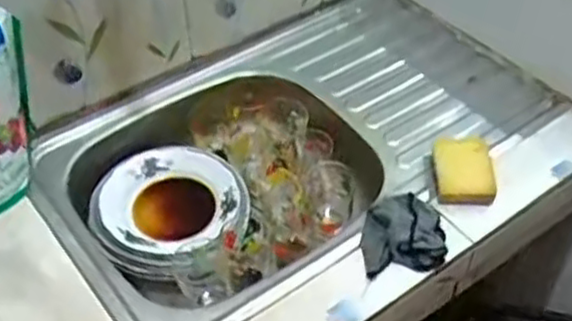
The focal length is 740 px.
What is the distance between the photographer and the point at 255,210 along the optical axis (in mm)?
1007

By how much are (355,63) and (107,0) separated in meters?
0.379

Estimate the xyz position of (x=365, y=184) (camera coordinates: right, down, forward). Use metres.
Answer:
(0.107, 0.032, 0.984)

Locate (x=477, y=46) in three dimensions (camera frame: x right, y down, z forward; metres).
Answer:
(0.295, -0.176, 1.123)

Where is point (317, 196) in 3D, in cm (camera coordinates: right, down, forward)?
(4.4, 5.0, 101.5)

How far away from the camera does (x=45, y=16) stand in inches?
36.55

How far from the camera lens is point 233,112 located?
108.5 centimetres

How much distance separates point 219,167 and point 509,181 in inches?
15.78

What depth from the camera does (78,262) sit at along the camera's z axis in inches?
34.44

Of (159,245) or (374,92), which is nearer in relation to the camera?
(159,245)

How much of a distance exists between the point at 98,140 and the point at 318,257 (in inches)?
14.18

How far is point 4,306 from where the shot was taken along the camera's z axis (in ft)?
2.699

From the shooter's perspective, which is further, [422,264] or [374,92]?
[374,92]

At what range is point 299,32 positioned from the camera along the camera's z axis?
3.788 feet

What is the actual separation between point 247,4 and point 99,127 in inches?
11.22

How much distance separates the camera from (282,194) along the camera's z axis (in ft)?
3.305

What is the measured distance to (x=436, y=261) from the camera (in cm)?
85.1

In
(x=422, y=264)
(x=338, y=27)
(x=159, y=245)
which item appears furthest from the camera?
(x=338, y=27)

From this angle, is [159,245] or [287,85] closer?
[159,245]

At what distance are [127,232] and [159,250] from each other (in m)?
0.048

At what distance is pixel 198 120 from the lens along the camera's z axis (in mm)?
1071

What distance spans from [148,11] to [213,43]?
0.393ft

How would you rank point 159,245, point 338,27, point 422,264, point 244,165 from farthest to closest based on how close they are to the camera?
point 338,27 → point 244,165 → point 159,245 → point 422,264
